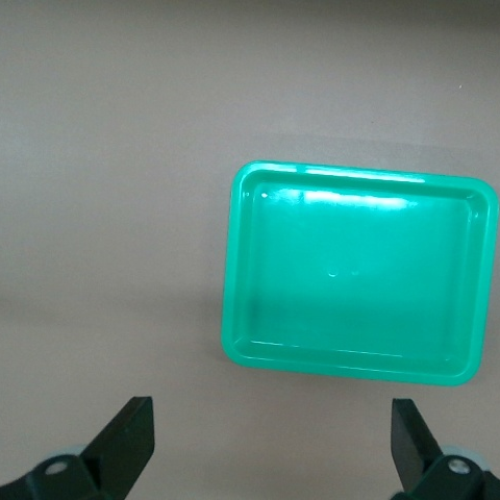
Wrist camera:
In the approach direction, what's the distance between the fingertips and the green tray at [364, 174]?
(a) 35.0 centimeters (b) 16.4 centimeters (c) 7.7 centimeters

a

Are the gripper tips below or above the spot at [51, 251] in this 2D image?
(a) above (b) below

b

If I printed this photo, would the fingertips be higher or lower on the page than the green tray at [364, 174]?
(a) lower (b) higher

a

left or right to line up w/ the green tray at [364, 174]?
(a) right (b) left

a

